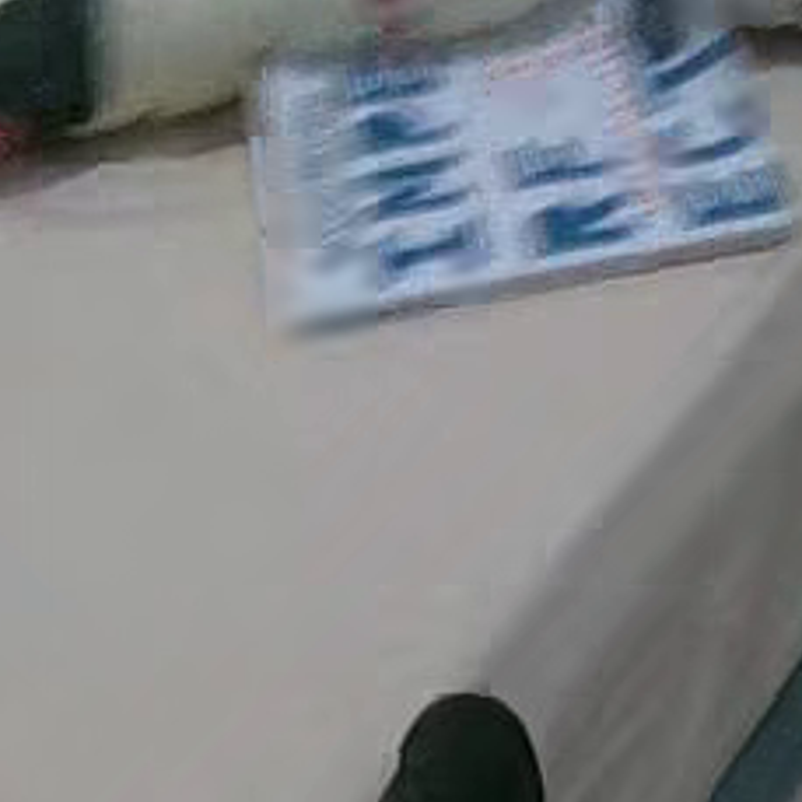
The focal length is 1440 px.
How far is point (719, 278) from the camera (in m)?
0.51
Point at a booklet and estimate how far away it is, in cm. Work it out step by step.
Pixel: (509, 152)
Opposite edges: (257, 190), (762, 94)
Span in the image = √((762 - 257)² + (190 - 94)²) = 514 px
Real span ≈ 20.1 cm
Depth = focal length × real span / span in the image = 1440 × 20.1 / 514 = 56.3 cm
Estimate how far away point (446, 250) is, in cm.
51.2
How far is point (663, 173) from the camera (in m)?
0.53
